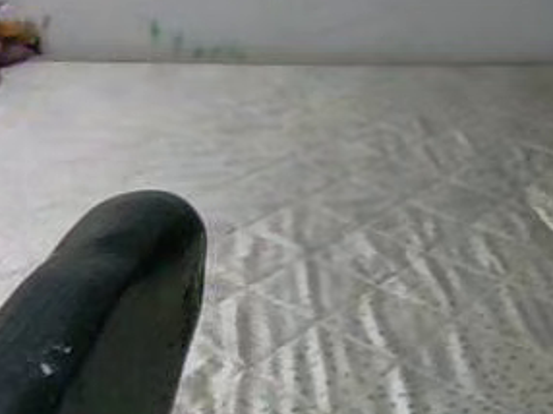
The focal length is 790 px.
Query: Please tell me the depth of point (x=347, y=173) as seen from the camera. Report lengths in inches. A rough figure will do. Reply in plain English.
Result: Along the camera's viewing axis, point (x=347, y=173) is 43 in out.
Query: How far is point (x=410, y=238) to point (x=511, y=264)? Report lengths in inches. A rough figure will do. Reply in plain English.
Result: Taking depth into account, point (x=410, y=238) and point (x=511, y=264) are 5 in apart.
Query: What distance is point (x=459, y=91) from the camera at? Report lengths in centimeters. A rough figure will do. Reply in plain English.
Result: From the viewpoint of this photo, point (x=459, y=91) is 138 cm away.
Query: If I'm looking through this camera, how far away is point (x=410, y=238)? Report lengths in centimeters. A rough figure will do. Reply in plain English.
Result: The depth of point (x=410, y=238) is 94 cm.
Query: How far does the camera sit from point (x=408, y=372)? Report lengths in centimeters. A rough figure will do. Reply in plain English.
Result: The z-distance from the camera to point (x=408, y=372) is 73 cm.
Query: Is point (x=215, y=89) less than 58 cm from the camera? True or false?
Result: False
